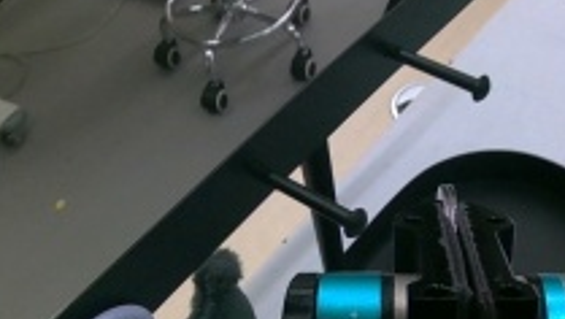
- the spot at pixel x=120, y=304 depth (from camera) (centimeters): 16.5
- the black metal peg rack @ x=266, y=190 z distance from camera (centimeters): 19.1
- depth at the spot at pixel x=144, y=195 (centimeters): 131.3
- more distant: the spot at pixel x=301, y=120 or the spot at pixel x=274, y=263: spot at pixel x=274, y=263
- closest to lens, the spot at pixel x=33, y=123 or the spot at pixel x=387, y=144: spot at pixel x=387, y=144
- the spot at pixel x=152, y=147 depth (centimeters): 139.9
